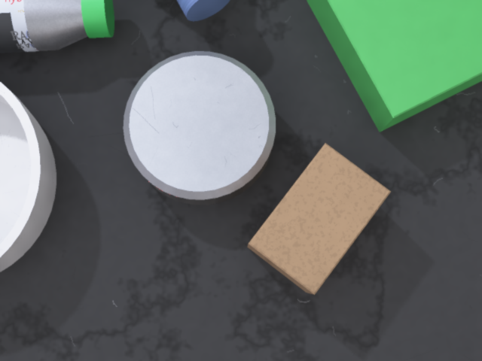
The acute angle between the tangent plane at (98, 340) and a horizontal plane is 0 degrees.
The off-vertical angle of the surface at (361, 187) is 90 degrees.
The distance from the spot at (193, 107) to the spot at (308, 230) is 9 centimeters.
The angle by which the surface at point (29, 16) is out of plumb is 64 degrees.
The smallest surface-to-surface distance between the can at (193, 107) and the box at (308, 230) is 2 centimeters.
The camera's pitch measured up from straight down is 9 degrees.
